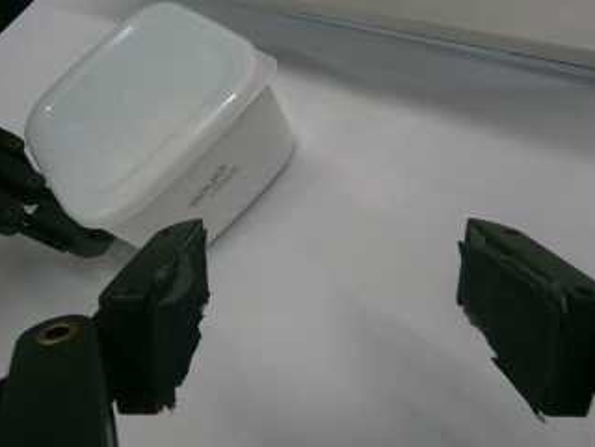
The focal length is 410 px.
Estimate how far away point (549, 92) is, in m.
0.19
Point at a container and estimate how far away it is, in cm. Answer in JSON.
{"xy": [160, 138], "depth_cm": 17.6}
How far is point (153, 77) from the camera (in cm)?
19.9
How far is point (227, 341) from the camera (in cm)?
19.4
